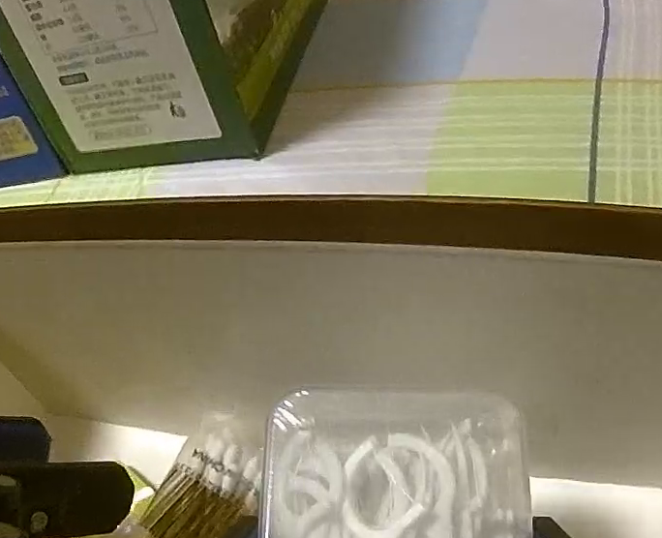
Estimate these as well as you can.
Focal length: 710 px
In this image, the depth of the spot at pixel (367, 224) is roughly 6 inches.
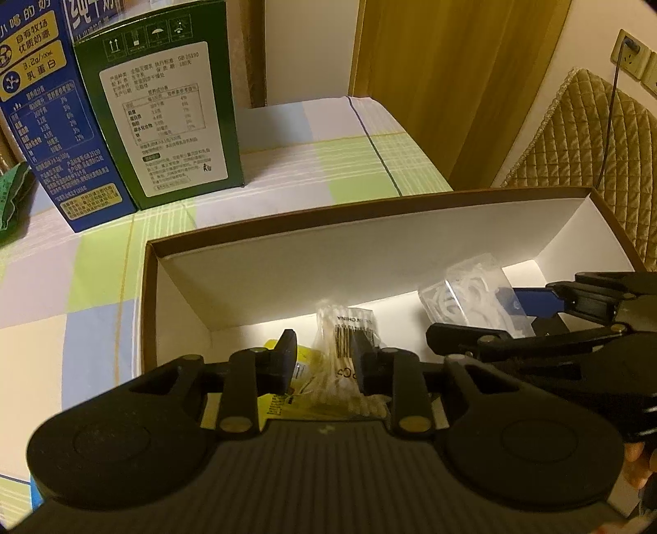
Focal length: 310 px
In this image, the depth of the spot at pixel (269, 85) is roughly 41 inches.
